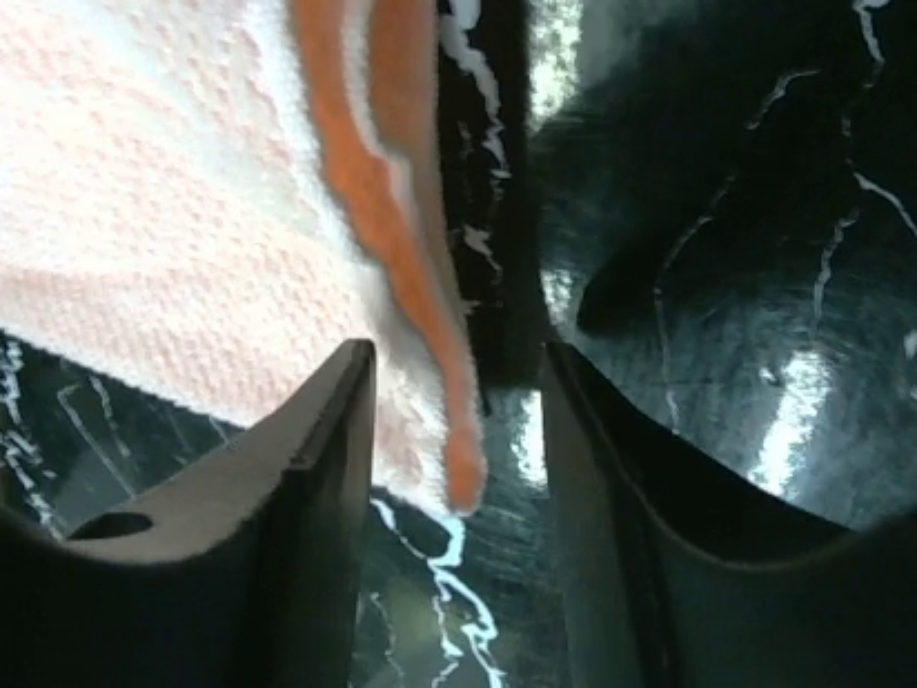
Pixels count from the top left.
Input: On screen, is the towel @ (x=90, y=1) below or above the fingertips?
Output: Above
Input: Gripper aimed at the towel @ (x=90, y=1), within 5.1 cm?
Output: No
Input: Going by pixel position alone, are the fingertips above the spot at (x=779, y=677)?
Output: Yes
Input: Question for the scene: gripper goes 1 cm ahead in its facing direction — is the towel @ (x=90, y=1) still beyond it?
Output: Yes
